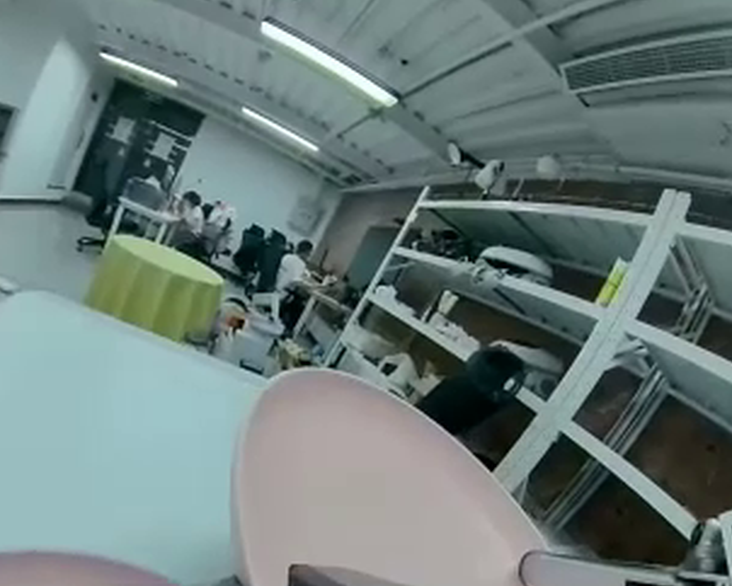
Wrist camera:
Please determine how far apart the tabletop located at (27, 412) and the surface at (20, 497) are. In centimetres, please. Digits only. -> 10.9
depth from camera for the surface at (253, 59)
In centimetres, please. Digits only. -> 421.0
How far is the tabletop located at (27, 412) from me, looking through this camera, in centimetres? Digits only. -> 23.4
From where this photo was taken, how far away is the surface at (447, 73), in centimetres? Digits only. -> 298.9
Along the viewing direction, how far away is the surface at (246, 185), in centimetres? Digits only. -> 584.8
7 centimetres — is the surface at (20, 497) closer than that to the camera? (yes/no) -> No.
